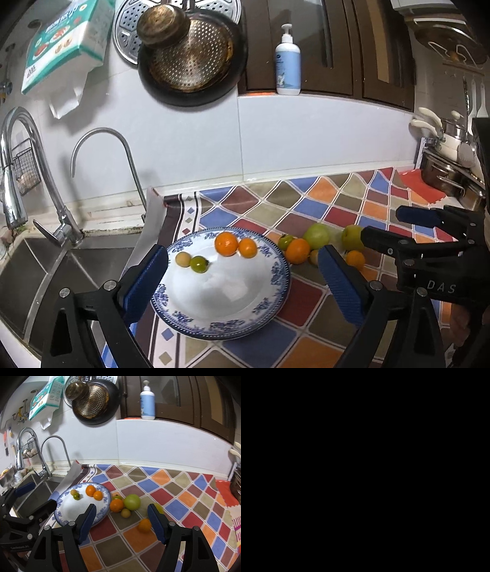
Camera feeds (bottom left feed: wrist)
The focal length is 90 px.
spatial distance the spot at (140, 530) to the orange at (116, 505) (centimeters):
10
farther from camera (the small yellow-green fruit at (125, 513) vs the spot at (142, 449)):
spot at (142, 449)
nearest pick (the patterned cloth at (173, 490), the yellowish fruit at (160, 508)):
yellowish fruit
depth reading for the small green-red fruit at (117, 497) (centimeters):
29
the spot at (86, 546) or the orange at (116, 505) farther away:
orange at (116, 505)
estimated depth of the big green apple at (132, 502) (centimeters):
25
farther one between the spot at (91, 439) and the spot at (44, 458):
spot at (44, 458)
